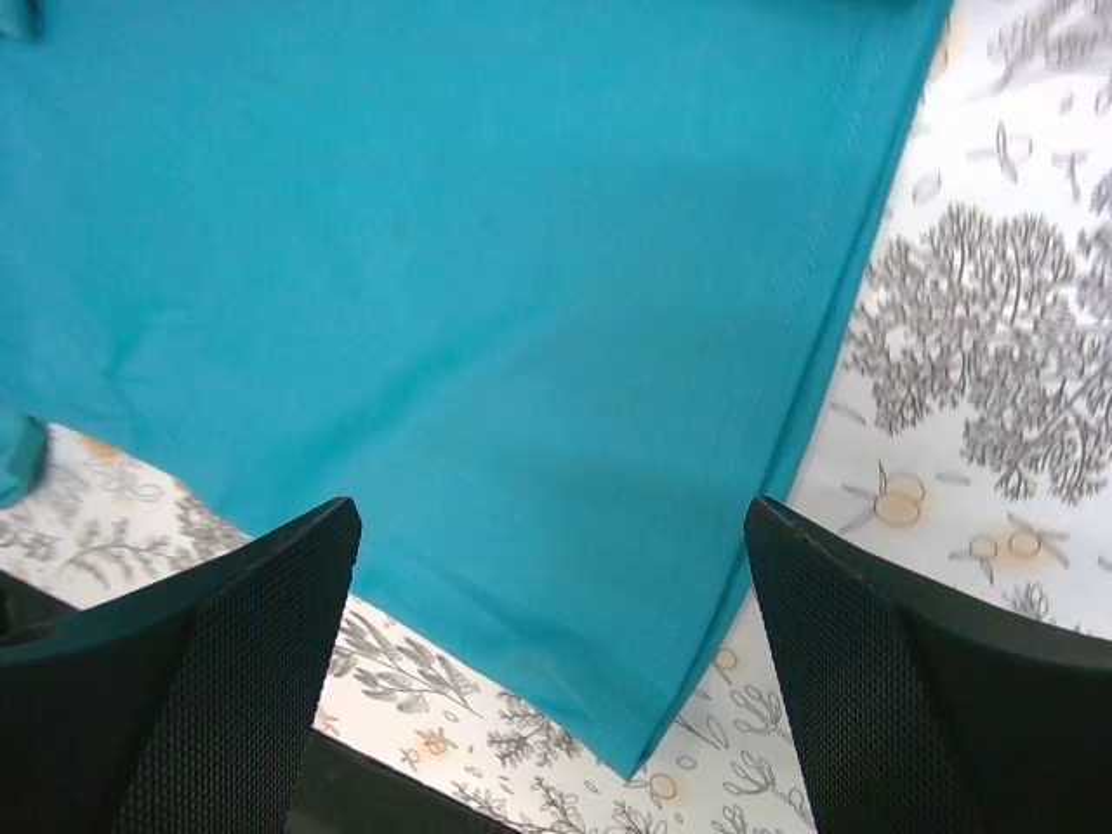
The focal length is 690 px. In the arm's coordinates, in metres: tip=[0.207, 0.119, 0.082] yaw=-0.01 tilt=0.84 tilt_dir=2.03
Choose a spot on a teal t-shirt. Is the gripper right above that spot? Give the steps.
Teal t-shirt: at (496, 270)
Where the gripper would land: (656, 456)
Gap right in the picture: about -0.057 m
Gap up in the picture: about 0.058 m
Picture right, in the arm's axes = (cos(yaw), sin(yaw)) = (cos(-0.01), sin(-0.01)) = (1.000, -0.010)
Picture up, in the arm's axes = (-sin(yaw), cos(yaw)) = (0.010, 1.000)
Move = gap right * picture right + gap up * picture up = -0.057 * (1.000, -0.010) + 0.058 * (0.010, 1.000) = (-0.056, 0.059) m
New position = tip + move = (0.207, 0.119) + (-0.056, 0.059) = (0.151, 0.178) m
Length of the move = sqrt((-0.056)^2 + 0.059^2) = 0.081 m
Lined up (within 0.02 m)? 0.081 >= 0.02, so no
